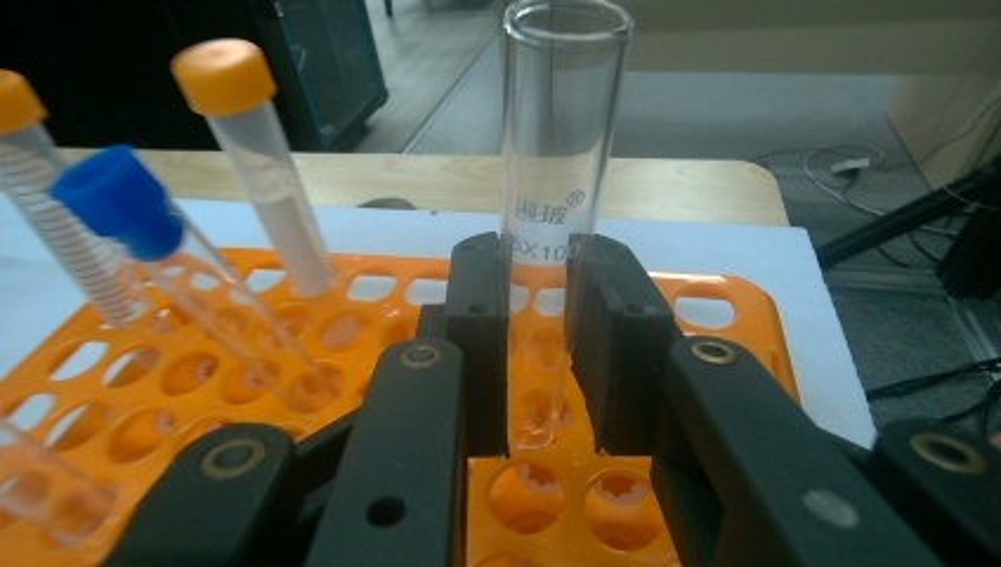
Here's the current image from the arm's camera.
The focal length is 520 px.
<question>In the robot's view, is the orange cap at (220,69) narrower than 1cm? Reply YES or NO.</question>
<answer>NO</answer>
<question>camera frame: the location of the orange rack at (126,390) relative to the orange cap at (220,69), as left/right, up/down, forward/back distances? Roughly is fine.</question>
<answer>5cm to the left / 9cm down / 3cm forward</answer>
